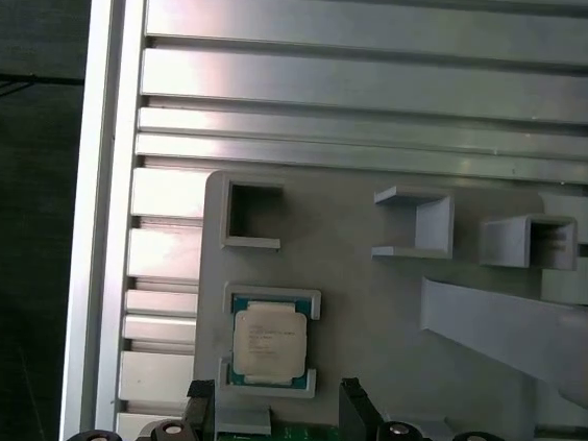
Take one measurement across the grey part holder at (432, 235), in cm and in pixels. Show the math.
True size ≈ 3.8 cm
Opposite edges: (411, 256), (415, 186)
Apparent size = √((415 - 411)² + (256 - 186)²) = 70 px
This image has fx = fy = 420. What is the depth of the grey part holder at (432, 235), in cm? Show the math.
Depth = focal length × true size / apparent size = 420 × 3.8 / 70 = 22.8 cm
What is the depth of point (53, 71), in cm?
113.8
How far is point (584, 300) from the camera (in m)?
0.268
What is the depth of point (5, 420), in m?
1.089
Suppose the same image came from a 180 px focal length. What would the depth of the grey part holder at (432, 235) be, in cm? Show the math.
Depth = focal length × true size / apparent size = 180 × 3.8 / 70 = 9.8 cm
